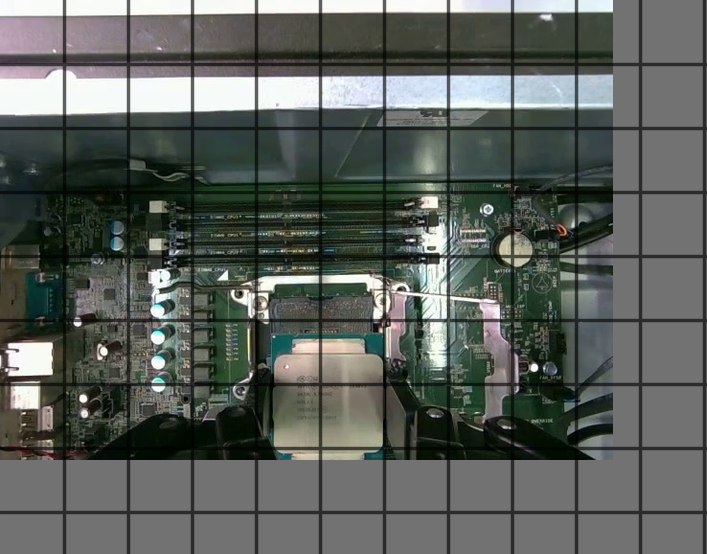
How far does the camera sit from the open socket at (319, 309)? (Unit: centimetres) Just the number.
21.8

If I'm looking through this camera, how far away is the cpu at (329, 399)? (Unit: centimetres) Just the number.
14.6

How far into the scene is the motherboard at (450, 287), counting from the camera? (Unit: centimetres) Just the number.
22.3

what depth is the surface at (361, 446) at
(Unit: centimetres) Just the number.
14.6

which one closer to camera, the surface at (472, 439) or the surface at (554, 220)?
surface at (472, 439)

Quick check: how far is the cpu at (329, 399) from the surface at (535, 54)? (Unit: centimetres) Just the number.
12.7

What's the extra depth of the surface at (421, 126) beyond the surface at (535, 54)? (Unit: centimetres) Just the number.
5.0

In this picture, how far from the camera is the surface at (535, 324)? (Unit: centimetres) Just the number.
22.4

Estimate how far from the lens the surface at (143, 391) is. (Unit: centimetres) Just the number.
21.8

